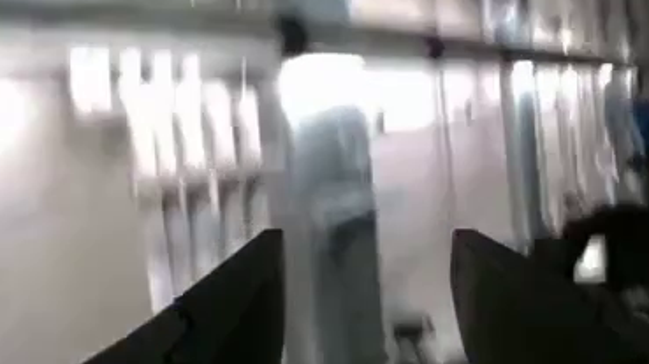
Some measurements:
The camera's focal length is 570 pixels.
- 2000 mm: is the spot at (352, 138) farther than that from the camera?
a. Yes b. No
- a
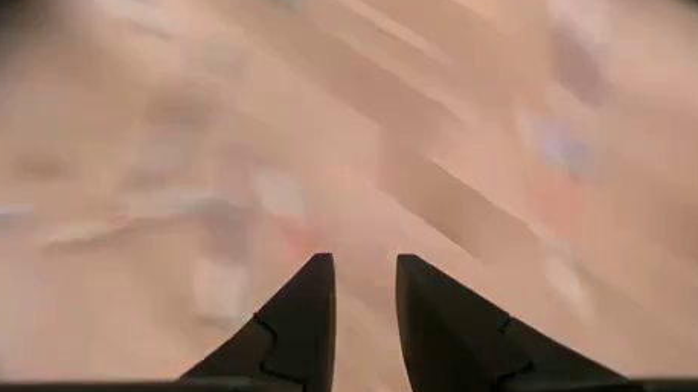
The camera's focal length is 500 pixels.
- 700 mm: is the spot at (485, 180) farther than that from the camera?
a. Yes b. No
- b
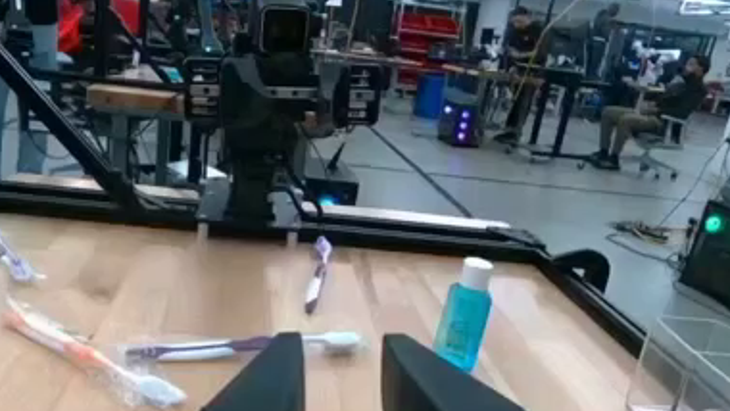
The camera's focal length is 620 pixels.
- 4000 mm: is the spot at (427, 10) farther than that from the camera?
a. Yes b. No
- a
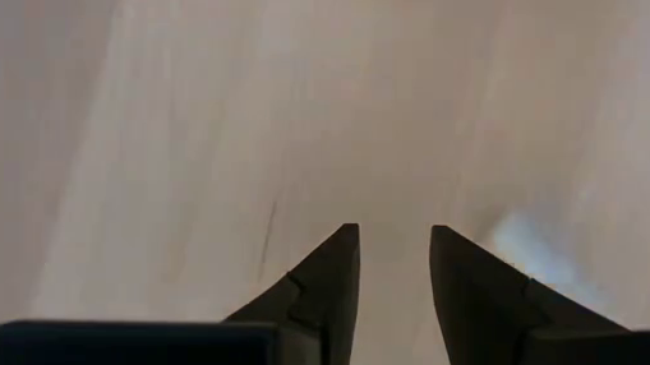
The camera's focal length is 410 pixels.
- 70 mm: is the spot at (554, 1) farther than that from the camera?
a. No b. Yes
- b
